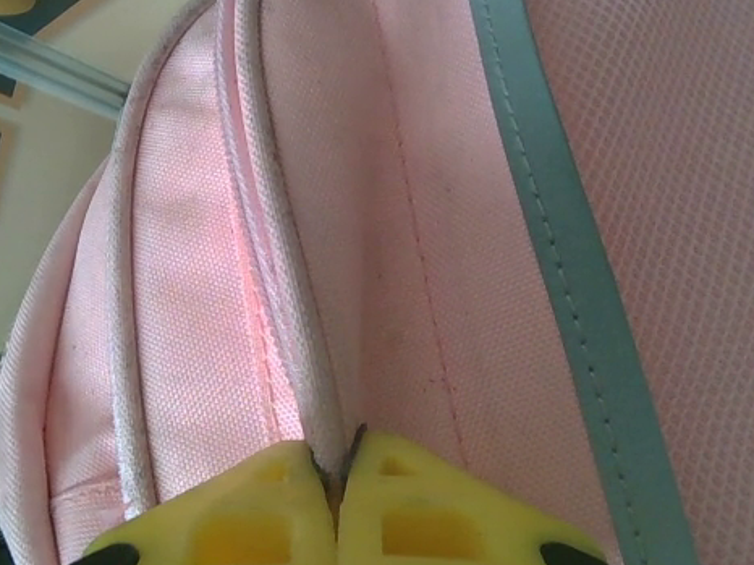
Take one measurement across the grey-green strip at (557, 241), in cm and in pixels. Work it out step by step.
Real size ≈ 1.1 cm
Edge pixels: (534, 249), (598, 230)
Apparent size = sqrt((598 - 534)^2 + (249 - 230)^2) = 67 px
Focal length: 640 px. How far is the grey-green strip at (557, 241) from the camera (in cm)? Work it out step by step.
Distance = focal length * real size / apparent size = 640 * 1.1 / 67 = 10.5 cm
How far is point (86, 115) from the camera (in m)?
0.798
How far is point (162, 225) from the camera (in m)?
0.133
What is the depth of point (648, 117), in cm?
11.8
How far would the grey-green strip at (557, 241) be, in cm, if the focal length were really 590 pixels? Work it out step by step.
Distance = focal length * real size / apparent size = 590 * 1.1 / 67 = 9.7 cm
